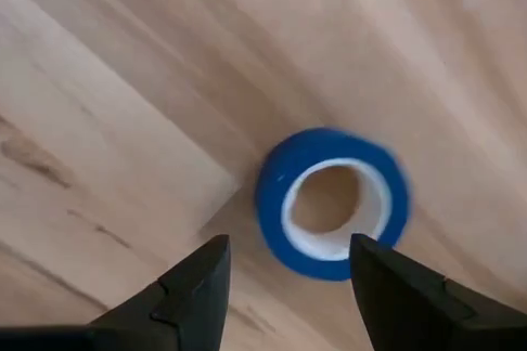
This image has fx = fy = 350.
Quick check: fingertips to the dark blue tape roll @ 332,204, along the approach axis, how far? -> 2.2 inches
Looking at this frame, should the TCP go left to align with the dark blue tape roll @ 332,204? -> No
